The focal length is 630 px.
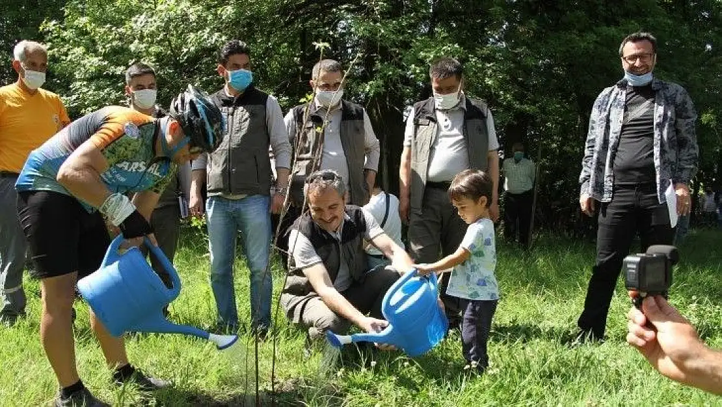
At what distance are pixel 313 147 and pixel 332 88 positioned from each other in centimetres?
40

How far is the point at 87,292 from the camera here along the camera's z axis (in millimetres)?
2441

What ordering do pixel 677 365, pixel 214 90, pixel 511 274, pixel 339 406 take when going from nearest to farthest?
pixel 677 365 → pixel 339 406 → pixel 511 274 → pixel 214 90

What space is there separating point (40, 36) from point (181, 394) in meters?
11.9

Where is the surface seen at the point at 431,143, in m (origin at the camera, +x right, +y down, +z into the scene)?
(0.47, -0.40, 4.17)

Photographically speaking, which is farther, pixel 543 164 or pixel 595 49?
pixel 543 164

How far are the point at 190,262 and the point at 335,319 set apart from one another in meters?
3.74

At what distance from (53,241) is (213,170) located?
1300 millimetres

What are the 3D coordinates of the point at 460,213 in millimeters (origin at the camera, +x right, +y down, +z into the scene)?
(529, 52, 3348)

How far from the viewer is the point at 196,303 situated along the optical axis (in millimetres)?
4527

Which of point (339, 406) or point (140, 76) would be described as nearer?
point (339, 406)

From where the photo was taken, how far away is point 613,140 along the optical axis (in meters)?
3.83

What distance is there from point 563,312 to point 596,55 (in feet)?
17.2

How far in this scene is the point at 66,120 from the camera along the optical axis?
4.70 metres

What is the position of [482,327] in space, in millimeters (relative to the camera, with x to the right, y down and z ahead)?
(616, 627, 3172)

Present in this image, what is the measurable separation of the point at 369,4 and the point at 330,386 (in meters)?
6.08

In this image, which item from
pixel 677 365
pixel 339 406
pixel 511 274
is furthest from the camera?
pixel 511 274

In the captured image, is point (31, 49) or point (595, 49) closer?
point (31, 49)

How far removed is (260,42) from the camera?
859 cm

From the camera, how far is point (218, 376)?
3207 millimetres

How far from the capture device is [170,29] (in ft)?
26.7

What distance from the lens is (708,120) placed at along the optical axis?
35.9 ft

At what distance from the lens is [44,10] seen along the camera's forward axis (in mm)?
13070
